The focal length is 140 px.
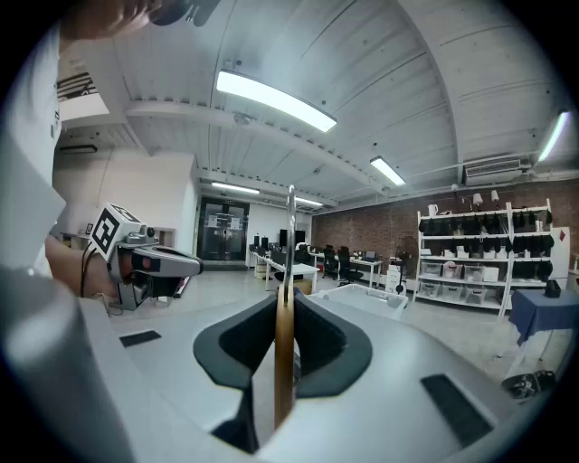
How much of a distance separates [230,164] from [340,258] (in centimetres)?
370.9

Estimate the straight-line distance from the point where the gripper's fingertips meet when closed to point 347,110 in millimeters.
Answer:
2124

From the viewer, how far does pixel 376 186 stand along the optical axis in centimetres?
315.1

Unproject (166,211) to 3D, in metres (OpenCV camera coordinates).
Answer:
(-2.305, -0.372, 2.075)

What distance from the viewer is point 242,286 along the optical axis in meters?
3.288

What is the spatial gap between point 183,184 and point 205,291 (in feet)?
7.582

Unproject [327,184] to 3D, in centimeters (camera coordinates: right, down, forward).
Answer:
(115.0, -134.7, 382.1)

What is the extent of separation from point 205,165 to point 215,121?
186.6cm

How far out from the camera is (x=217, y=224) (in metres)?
4.647

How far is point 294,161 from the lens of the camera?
2.725 metres

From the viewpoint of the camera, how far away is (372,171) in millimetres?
2699

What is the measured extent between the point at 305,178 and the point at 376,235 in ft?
9.147

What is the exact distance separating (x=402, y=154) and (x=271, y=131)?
7.605 feet

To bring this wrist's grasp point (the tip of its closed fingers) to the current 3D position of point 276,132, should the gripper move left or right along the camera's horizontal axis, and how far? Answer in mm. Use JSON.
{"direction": "left", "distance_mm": 177}

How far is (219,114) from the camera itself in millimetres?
1377

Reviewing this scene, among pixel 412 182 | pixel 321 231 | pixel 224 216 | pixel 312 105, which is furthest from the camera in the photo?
pixel 321 231

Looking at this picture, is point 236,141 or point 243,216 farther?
point 243,216

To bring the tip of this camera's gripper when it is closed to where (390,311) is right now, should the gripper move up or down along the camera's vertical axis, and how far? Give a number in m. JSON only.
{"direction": "down", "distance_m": 0.470}

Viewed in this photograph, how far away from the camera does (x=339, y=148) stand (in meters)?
2.139

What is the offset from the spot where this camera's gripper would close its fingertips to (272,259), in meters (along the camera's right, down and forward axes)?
(-0.337, 0.578, 2.790)

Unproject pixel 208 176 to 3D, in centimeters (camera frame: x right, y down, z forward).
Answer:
(-208.0, -140.3, 312.4)

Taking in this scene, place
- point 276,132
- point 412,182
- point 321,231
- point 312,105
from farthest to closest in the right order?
point 321,231
point 412,182
point 276,132
point 312,105

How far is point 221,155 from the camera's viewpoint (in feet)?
8.175

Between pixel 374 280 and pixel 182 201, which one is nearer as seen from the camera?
pixel 182 201

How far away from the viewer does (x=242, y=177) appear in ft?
11.662

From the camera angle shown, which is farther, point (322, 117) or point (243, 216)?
point (243, 216)

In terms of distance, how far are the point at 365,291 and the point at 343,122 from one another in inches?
81.44
